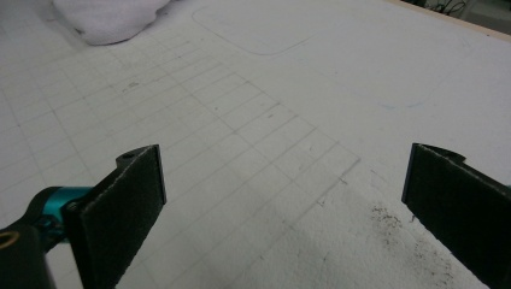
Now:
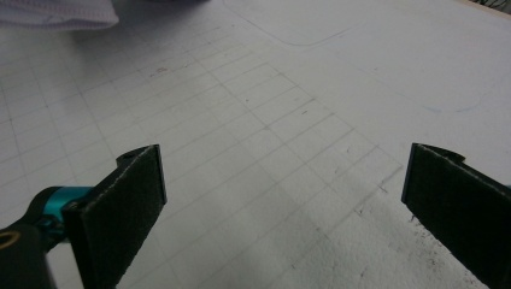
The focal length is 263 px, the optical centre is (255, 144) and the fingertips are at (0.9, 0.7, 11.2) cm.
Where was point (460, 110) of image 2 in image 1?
[412, 105]
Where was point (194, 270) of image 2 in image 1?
[168, 268]
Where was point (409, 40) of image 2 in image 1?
[365, 45]
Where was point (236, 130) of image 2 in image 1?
[206, 136]
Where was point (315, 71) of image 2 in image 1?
[280, 78]
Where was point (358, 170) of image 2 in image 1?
[320, 165]
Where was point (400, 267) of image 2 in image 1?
[359, 249]
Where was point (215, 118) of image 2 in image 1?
[185, 127]
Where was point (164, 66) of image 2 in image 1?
[135, 80]
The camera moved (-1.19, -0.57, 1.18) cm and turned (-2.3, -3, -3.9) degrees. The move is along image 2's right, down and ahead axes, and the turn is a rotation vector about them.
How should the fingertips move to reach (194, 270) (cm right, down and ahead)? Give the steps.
Same point in image 1: (168, 268)
Lens distortion: small
With the camera's turn undone = (168, 268) rotated by (2.3, 3, 3.9) degrees = (177, 248)
Shift in y = 248 - 270 = -22 px
Pixels from centre = 248 - 144 = 104 px
Depth = (focal length * move down - pixels from centre * move ahead) / shift = (263 * (-0.57) - 104 * 1.18) / (-22) = (-149.91 - 122.72) / (-22) = -272.63 / (-22) = 12.4 cm
Right of the camera = (x - centre x) * depth / focal length = (194 - 255) * 12.4 / 263 = -2.9 cm
Down from the camera = (y - centre y) * depth / focal length = (270 - 144) * 12.4 / 263 = 5.9 cm
From the fingertips = (right, down, depth) - fingertips = (-2.9, 5.9, 12.4) - (0.9, 0.7, 11.2) = (-3.8, 5.2, 1.2) cm
Between the fingers? no
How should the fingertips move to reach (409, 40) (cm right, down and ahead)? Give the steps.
Same point in image 1: (365, 45)
Lens distortion: small
With the camera's turn undone = (365, 45) rotated by (2.3, 3, 3.9) degrees = (391, 39)
Shift in x = 391 - 409 = -18 px
Pixels from centre = 391 - 255 = 136 px
Depth = (focal length * move right - pixels from centre * move ahead) / shift = (263 * (-1.19) - 136 * 1.18) / (-18) = (-312.97 - 160.48) / (-18) = -473.45 / (-18) = 26.3 cm
Right of the camera: about 15.6 cm
Down from the camera: about -10.5 cm
From the fingertips = (right, down, depth) - fingertips = (15.6, -10.5, 26.3) - (0.9, 0.7, 11.2) = (14.7, -11.2, 15.1) cm
Between the fingers? no
